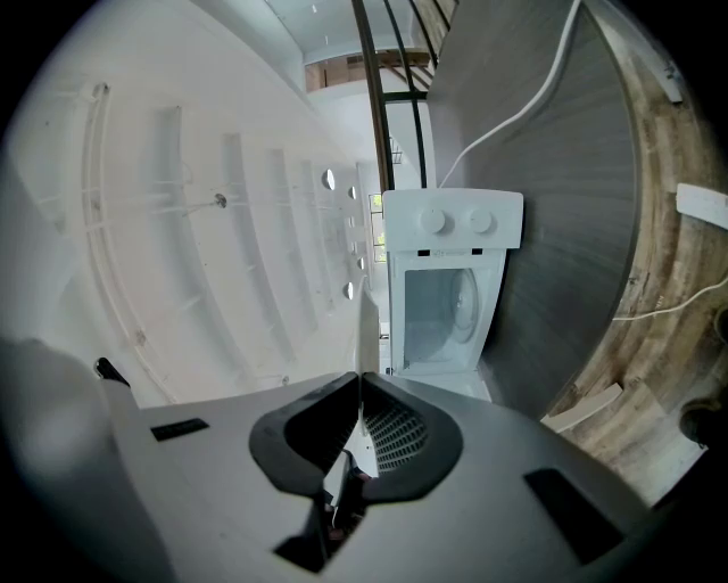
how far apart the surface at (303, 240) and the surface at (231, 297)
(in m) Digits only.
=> 3.04
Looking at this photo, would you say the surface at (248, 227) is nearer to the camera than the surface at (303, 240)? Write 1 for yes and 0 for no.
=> 1
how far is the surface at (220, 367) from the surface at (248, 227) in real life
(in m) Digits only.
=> 2.90
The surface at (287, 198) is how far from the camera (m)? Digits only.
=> 4.49
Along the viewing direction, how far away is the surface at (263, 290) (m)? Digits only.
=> 3.77
